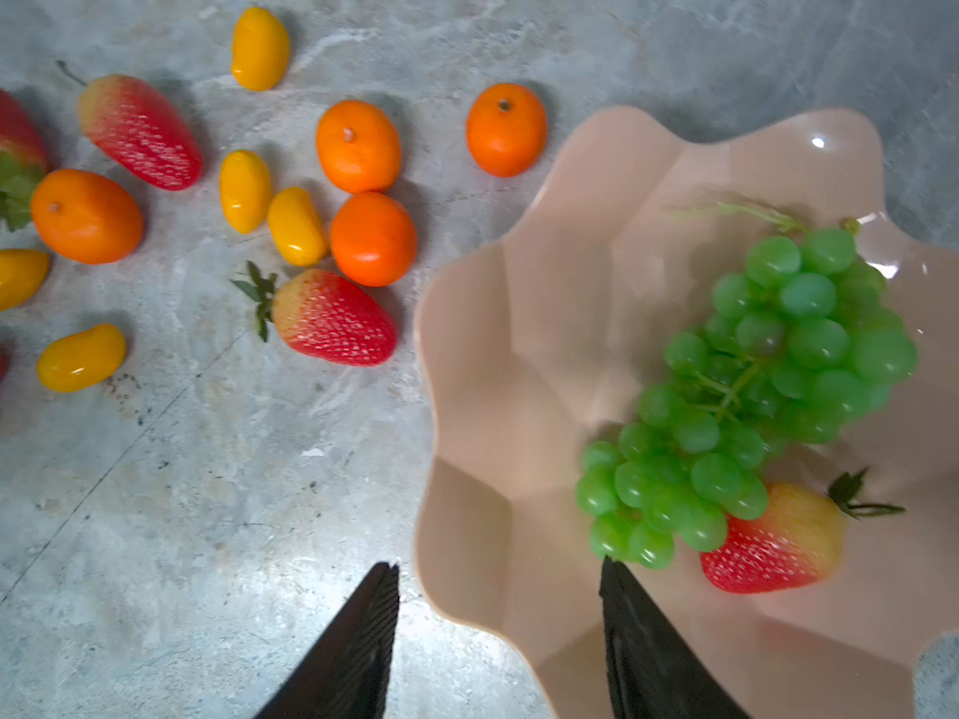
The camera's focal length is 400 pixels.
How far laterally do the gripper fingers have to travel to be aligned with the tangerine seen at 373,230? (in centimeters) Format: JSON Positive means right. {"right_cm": -5.7}
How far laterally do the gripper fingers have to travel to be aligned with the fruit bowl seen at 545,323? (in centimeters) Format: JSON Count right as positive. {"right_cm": 2.6}
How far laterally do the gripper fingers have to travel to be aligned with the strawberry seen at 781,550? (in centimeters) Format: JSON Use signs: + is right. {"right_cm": 12.1}
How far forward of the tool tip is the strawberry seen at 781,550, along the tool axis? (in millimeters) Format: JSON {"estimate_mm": 56}
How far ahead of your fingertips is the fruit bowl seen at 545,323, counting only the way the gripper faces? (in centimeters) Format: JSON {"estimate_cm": 12.2}
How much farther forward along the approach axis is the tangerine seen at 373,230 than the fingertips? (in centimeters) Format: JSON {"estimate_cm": 13.6}
